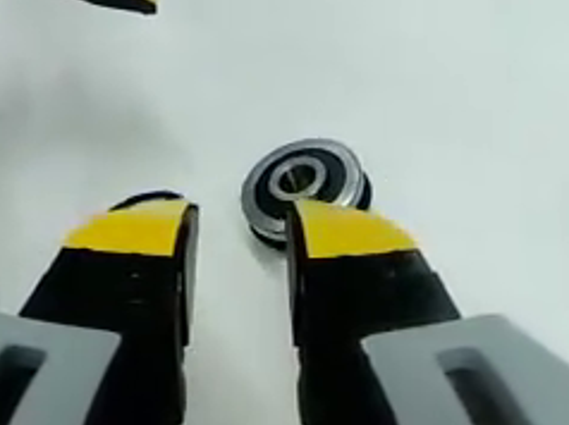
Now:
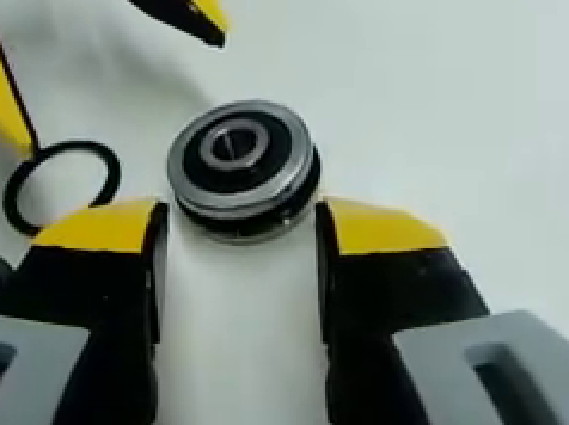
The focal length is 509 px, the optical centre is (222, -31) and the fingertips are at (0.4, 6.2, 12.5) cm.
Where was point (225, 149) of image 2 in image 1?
[290, 182]
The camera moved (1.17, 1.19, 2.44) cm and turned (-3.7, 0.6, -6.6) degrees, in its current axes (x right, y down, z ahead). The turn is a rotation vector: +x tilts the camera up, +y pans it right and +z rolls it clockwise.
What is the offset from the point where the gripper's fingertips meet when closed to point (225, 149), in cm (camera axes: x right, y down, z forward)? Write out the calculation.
Match in image 1: (290, 182)
Lens distortion: too large to triangulate
Estimated depth: about 13.7 cm
Right of the camera: about 0.1 cm
Down from the camera: about 5.1 cm
Offset = (right, down, depth) - fingertips = (0.1, 5.1, 13.7) - (0.4, 6.2, 12.5) = (-0.3, -1.1, 1.2) cm
Is that point where the fingertips would close? maybe
